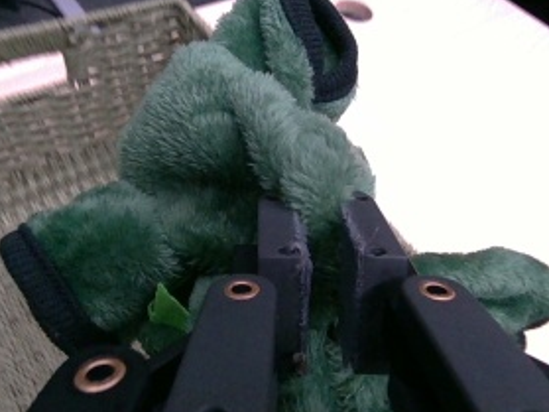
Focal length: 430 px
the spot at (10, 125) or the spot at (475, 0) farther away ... the spot at (475, 0)
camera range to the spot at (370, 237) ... 0.09 meters
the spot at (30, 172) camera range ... 0.33 meters
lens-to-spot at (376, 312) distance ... 0.08 meters
